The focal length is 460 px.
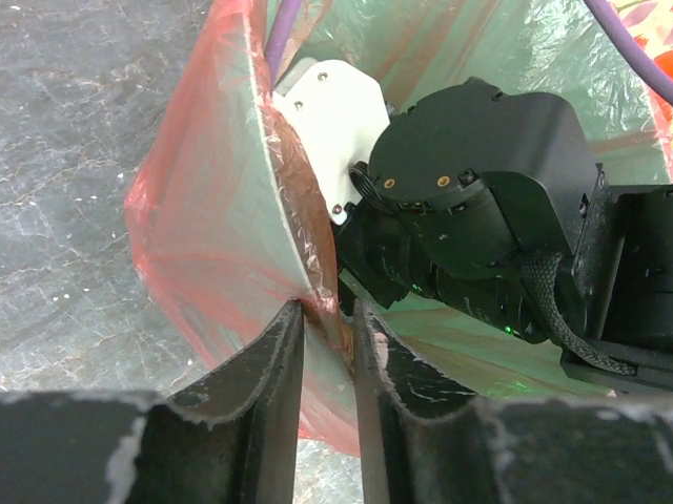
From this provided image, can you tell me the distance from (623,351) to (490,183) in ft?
0.256

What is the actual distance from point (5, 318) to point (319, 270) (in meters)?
0.289

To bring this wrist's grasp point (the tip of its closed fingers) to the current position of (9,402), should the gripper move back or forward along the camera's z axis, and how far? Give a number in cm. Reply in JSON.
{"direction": "back", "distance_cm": 11.6}

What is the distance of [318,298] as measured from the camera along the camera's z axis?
0.134 metres

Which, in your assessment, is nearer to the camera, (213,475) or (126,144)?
(213,475)

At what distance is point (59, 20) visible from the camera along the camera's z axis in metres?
0.353

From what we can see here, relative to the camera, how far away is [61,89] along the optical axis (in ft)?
1.138

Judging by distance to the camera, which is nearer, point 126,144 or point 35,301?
point 35,301

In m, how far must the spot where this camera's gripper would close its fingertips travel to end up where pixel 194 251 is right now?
0.075

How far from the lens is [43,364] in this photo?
0.319 m

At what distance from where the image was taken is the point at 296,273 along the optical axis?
0.135 meters

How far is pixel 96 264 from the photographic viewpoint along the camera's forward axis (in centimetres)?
34.2

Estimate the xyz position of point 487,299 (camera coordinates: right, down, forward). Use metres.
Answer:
(0.068, 0.022, 0.205)

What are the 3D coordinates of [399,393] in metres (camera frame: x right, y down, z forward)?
(0.010, 0.024, 0.076)

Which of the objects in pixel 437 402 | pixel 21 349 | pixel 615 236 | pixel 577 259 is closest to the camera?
pixel 437 402

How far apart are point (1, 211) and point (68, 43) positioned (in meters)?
0.143

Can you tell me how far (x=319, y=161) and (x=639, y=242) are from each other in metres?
0.138

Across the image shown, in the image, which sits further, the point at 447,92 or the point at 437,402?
the point at 447,92

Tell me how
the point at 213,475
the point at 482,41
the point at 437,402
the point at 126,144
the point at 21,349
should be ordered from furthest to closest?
the point at 126,144, the point at 21,349, the point at 482,41, the point at 437,402, the point at 213,475

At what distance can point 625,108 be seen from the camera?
0.233 m

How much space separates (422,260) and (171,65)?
29.1cm

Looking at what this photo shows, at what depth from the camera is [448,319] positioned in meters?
0.291

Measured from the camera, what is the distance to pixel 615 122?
0.774 feet

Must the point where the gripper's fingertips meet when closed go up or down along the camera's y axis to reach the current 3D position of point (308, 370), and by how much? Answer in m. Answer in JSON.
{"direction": "down", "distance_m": 0.020}

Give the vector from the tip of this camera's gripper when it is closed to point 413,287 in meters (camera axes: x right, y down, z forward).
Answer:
(0.045, 0.000, 0.101)

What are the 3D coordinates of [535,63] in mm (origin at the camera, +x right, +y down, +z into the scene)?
(106, -101, 242)

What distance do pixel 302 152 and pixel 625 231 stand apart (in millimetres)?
133
